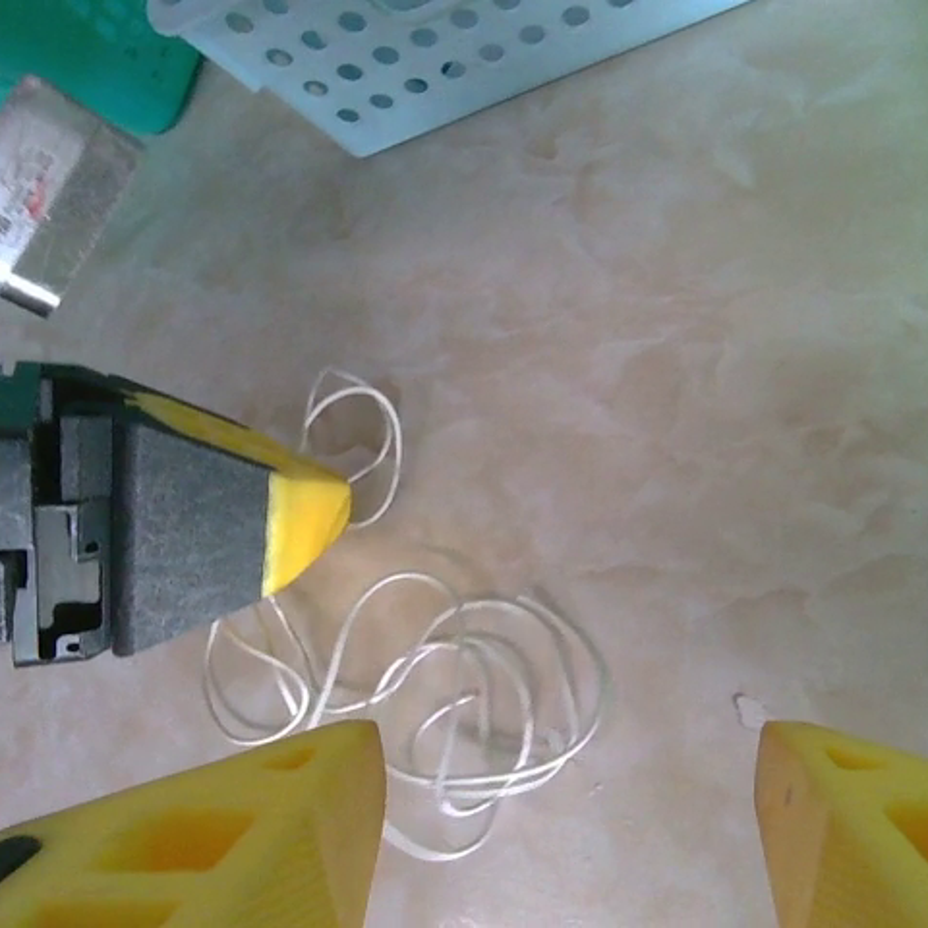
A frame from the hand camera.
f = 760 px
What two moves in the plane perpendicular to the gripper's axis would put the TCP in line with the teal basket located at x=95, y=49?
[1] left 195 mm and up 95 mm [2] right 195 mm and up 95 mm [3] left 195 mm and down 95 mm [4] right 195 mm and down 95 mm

1

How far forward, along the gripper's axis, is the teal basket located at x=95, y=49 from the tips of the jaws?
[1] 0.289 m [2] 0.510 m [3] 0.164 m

1

